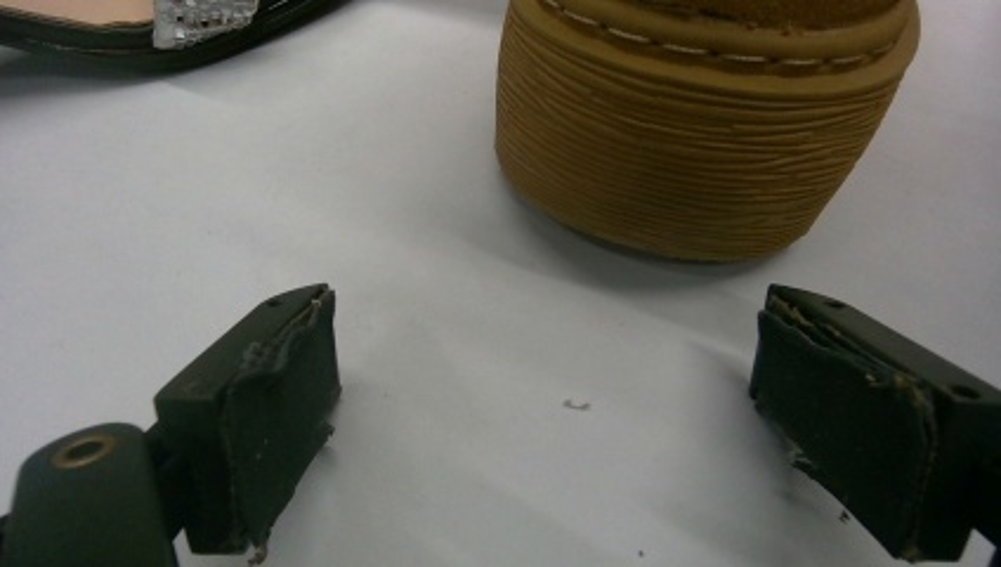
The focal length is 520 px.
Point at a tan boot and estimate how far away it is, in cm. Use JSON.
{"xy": [711, 131], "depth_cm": 8.9}
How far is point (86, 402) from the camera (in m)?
0.101
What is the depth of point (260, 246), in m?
0.125
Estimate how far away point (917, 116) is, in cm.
15.4
